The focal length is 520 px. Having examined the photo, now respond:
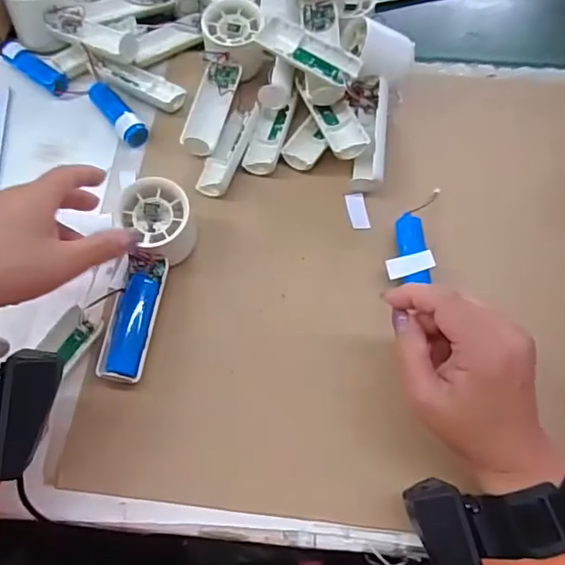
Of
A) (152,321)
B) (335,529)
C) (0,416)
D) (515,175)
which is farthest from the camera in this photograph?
(515,175)

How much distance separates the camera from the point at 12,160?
1.523ft

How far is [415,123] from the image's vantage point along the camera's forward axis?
0.536 metres

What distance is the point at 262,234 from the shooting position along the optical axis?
43.8cm

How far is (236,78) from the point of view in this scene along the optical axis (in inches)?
18.93

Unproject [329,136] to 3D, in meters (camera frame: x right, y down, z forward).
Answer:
(0.040, -0.124, 0.441)

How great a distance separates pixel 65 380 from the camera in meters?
0.374

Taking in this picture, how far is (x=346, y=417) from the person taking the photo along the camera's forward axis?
38.6cm

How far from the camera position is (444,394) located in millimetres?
307

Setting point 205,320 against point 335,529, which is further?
point 205,320

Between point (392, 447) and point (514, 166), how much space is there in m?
0.289

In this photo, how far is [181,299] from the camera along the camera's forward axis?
0.407 metres

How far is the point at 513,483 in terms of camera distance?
307mm

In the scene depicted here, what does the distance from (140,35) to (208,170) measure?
7.06 inches

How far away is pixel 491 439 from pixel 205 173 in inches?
11.83

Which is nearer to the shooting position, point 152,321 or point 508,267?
point 152,321

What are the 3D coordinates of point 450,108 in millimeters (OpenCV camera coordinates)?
(167, -174, 521)

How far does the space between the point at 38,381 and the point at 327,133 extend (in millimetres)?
297

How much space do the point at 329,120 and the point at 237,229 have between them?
13.0 cm

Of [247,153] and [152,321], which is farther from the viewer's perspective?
[247,153]

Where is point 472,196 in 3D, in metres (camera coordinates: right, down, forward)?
(0.184, -0.083, 0.510)

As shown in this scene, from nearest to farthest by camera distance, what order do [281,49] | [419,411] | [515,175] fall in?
[419,411]
[281,49]
[515,175]
